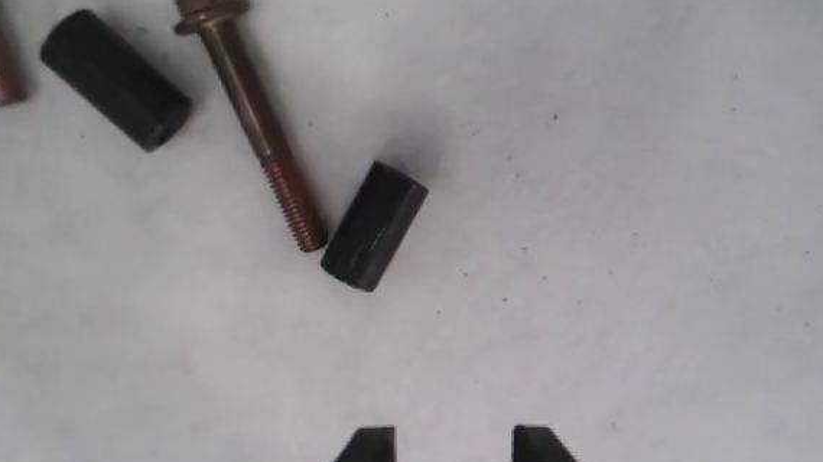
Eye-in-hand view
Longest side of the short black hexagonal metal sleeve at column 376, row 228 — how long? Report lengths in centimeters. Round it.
3 centimeters
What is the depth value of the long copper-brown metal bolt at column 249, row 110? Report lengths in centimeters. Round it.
19 centimeters
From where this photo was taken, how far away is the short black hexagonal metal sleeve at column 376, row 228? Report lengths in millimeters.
197 millimeters
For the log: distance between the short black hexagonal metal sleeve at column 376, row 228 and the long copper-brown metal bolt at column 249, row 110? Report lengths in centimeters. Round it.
5 centimeters
